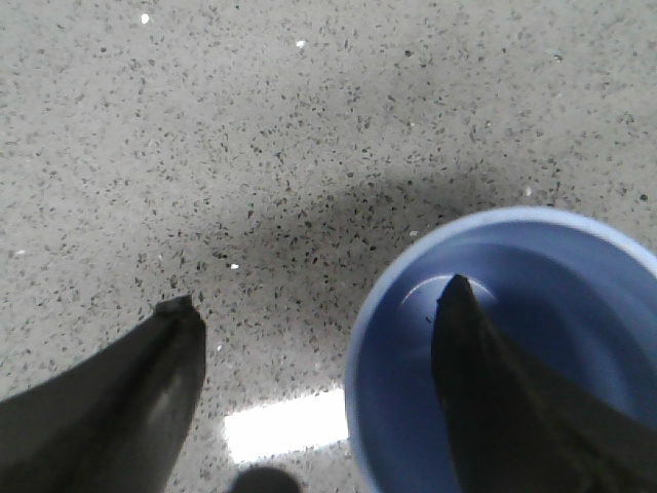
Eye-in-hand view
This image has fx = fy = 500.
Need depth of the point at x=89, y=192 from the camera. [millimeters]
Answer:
232 mm.
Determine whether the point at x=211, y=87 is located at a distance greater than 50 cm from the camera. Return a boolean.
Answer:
False
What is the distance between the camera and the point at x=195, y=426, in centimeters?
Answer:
21.5 cm.
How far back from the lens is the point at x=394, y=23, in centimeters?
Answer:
22.8 cm.
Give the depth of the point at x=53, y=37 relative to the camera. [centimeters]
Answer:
24.3 cm.
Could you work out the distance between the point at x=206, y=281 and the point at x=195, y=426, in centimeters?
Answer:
6.1 cm.
